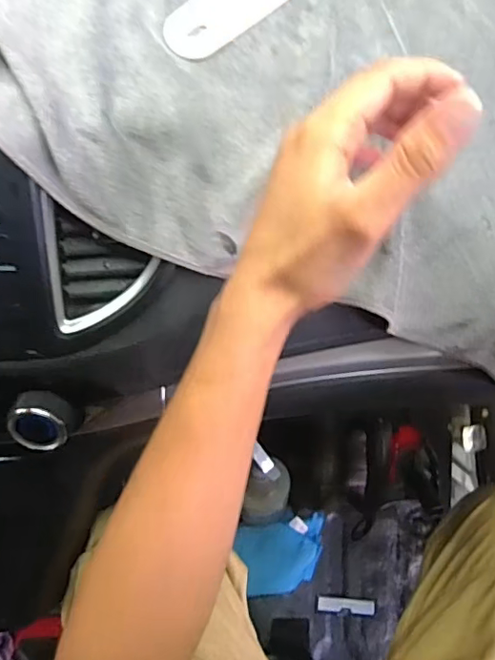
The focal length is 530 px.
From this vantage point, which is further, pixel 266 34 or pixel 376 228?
pixel 266 34

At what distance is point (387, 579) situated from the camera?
0.855 meters

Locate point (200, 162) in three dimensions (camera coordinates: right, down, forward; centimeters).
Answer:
(-2.7, -9.7, 32.7)

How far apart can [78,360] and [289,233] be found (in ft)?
0.656

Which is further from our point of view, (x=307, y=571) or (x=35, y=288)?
(x=307, y=571)

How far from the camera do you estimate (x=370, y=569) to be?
86.0 centimetres

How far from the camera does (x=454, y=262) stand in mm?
349

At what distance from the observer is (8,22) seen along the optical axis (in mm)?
333

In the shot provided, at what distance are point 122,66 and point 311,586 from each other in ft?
2.623

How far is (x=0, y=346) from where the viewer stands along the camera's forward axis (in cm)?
36.0

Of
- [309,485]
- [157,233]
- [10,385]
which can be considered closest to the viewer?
[157,233]

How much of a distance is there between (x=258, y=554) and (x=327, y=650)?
0.629ft

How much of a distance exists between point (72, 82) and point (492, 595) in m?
0.570

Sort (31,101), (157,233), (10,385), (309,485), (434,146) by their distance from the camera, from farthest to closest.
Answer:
(309,485) > (10,385) > (157,233) > (31,101) > (434,146)

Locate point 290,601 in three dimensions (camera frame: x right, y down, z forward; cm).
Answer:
(7.0, 44.6, 83.4)

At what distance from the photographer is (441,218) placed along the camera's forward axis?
1.115 feet

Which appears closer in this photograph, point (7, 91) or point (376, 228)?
point (376, 228)

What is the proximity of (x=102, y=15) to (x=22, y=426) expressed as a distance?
0.858ft

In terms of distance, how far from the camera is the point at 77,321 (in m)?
0.358

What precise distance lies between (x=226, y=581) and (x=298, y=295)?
406 millimetres

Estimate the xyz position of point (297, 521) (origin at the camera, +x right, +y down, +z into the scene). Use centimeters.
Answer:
(8.5, 32.6, 87.5)

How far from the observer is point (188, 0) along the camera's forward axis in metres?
0.343

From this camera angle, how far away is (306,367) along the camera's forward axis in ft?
1.355
